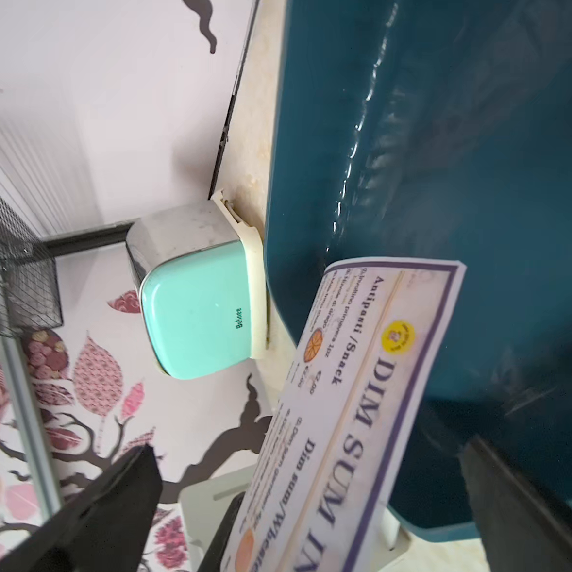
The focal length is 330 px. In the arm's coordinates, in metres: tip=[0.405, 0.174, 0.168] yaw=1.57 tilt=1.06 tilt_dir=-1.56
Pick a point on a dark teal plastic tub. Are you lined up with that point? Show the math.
Dark teal plastic tub: at (558, 142)
Where the gripper would land if lowered straight down: (388, 421)
Offset right in the image ≈ -0.032 m (measured parallel to the ground, though from here the point appears right of the landing spot)
Offset up in the image ≈ 0.071 m
Image right, in the arm's axes = (cos(yaw), sin(yaw)) = (cos(1.57), sin(1.57)) = (0.001, 1.000)
Image up, in the arm's axes = (-sin(yaw), cos(yaw)) = (-1.000, 0.001)
Move = offset right · image right + offset up · image up = -0.032 · (0.001, 1.000) + 0.071 · (-1.000, 0.001) = (-0.071, -0.032) m
Target = tip + move = (0.405, 0.174) + (-0.071, -0.032) = (0.334, 0.142) m
Distance to move = √((-0.071)² + (-0.032)²) = 0.078 m
Lined up (within 0.02 m)? 0.078 ≥ 0.02, so no
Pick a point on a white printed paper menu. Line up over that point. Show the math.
White printed paper menu: at (311, 508)
Where the gripper would land if lowered straight down: (388, 421)
Offset right in the image ≈ -0.006 m
Offset up in the image ≈ -0.033 m
Image right, in the arm's axes = (cos(yaw), sin(yaw)) = (cos(1.57), sin(1.57)) = (0.001, 1.000)
Image up, in the arm's axes = (-sin(yaw), cos(yaw)) = (-1.000, 0.001)
Move = offset right · image right + offset up · image up = -0.006 · (0.001, 1.000) + (-0.033) · (-1.000, 0.001) = (0.033, -0.006) m
Target = tip + move = (0.405, 0.174) + (0.033, -0.006) = (0.438, 0.168) m
Distance to move = √(0.033² + (-0.006)²) = 0.034 m
Lined up already (within 0.02 m)? 0.034 ≥ 0.02, so no
